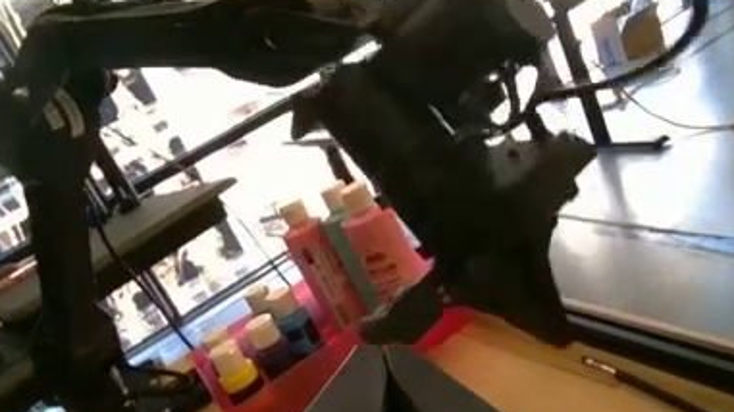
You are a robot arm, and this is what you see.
front-most of point (x=663, y=268), the brush located at (x=669, y=399)	the brush located at (x=669, y=399)
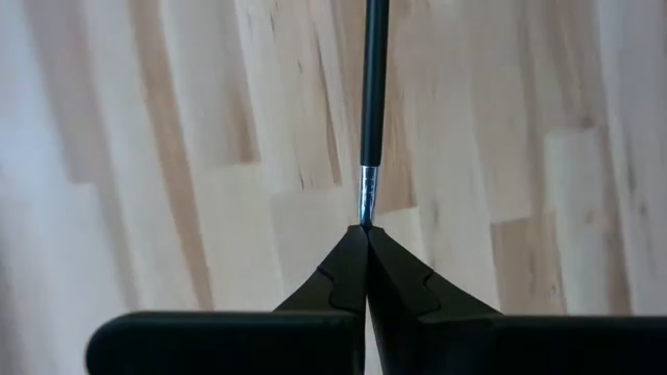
front-most of point (x=635, y=230), the thin dark brush located at (x=372, y=99)	the thin dark brush located at (x=372, y=99)
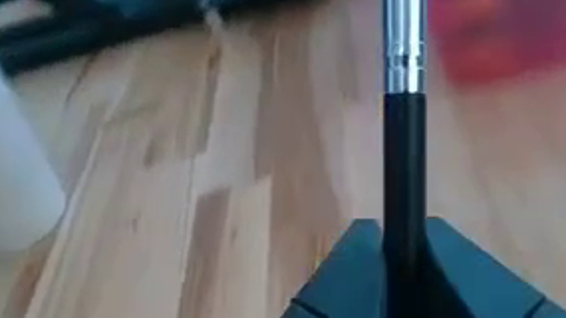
front-most of point (x=136, y=20), the brush handle located at (x=404, y=171)	the brush handle located at (x=404, y=171)
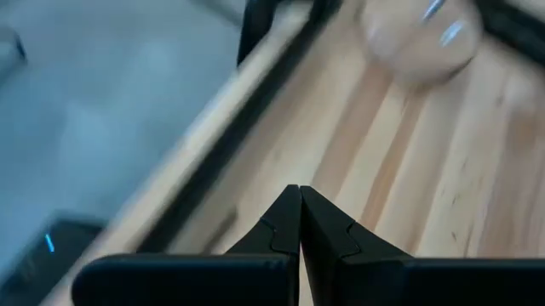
front-most of point (x=230, y=223), point (x=139, y=45)	point (x=230, y=223)
